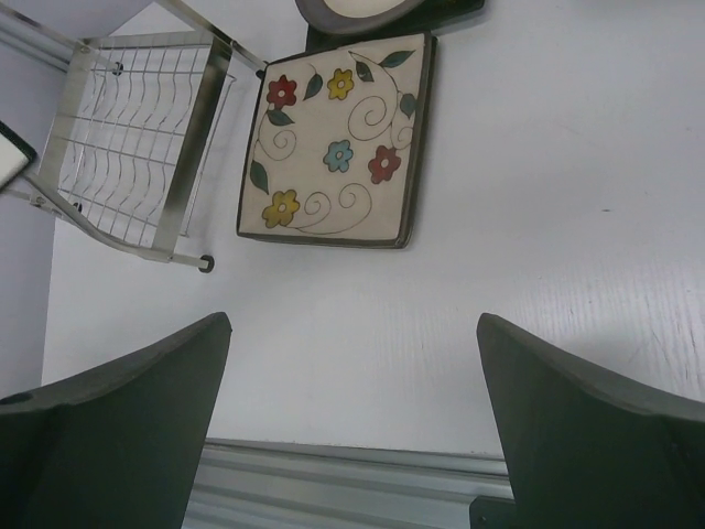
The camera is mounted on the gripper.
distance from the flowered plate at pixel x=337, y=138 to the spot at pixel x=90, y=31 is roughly 678 millimeters
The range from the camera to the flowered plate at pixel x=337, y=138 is 442 millimeters.
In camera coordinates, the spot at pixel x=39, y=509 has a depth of 65 millimeters.
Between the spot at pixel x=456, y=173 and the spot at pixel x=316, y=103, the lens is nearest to the spot at pixel x=456, y=173.
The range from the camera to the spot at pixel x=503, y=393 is 122 millimeters.
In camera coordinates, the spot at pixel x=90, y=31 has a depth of 802 millimeters.
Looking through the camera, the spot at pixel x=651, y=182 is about 308 millimeters away.
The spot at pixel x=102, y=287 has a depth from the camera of 682 millimeters.
